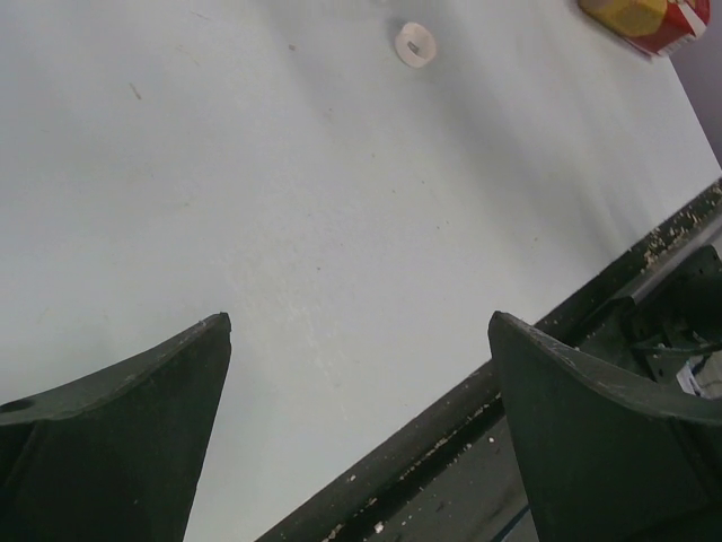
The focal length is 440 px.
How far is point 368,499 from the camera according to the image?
249 millimetres

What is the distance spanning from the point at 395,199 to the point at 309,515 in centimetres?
19.8

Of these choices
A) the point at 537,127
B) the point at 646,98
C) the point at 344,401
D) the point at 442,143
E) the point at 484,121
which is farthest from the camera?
the point at 646,98

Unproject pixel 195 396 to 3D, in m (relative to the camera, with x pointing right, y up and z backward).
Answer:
(-0.047, -0.034, -0.122)

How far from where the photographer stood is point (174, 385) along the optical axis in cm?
10.9

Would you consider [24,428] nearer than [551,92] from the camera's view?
Yes

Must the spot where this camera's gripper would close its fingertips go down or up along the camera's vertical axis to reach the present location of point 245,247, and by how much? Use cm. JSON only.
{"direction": "up", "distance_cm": 3.2}

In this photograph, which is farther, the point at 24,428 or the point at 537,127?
the point at 537,127

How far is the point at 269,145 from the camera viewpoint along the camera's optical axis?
0.263 metres

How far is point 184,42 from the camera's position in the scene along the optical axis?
25.2cm

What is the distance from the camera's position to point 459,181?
0.333 meters

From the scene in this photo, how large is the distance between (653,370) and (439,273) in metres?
0.231

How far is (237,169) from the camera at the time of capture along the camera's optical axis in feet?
0.822

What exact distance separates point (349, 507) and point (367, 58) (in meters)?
0.293

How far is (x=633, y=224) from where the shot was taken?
437 millimetres

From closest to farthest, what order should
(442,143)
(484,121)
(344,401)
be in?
(344,401), (442,143), (484,121)

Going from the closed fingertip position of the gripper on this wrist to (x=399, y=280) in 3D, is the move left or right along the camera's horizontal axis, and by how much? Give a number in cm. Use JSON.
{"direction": "right", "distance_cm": 2.5}

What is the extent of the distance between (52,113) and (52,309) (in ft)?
0.315

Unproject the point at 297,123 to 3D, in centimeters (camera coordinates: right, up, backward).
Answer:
(-4.3, 9.5, -27.6)

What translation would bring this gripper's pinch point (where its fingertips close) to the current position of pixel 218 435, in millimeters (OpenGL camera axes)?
(-71, -62, -68)

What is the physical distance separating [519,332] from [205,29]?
9.90 inches

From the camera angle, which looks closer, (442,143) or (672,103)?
(442,143)

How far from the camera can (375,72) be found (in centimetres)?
31.5

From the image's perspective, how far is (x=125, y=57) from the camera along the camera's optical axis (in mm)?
234

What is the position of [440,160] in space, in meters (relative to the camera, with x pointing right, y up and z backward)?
(0.056, 0.084, -0.328)

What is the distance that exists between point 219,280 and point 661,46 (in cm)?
55.5

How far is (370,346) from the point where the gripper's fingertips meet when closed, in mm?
122
